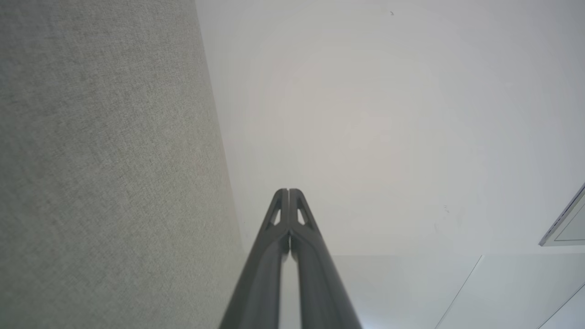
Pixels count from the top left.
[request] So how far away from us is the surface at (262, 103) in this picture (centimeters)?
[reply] It's about 54.7 centimeters away.
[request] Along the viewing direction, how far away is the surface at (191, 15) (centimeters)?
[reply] The surface at (191, 15) sits about 31.9 centimeters away.
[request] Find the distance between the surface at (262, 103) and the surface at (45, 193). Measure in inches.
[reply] Somewhere around 18.6 inches.
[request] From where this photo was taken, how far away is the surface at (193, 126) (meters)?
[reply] 0.307 meters or so.
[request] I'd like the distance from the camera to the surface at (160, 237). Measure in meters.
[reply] That's 0.216 meters.
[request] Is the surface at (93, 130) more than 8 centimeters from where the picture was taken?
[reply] Yep.
